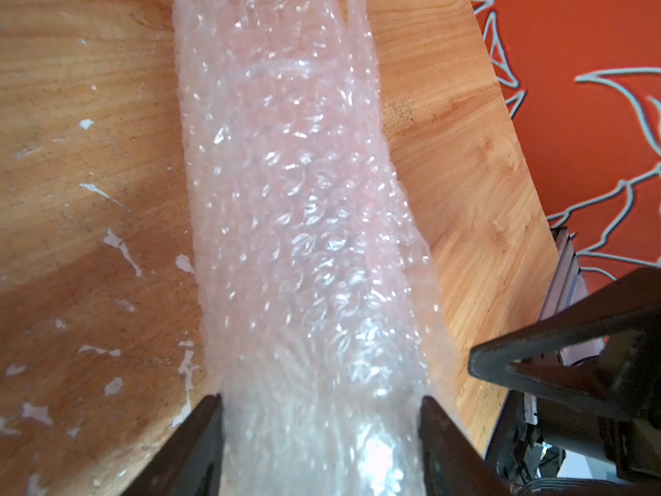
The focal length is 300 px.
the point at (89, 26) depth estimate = 12.2 cm
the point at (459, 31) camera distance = 36.0 cm
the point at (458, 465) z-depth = 6.9 cm
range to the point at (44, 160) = 10.8 cm
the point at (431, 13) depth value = 31.9 cm
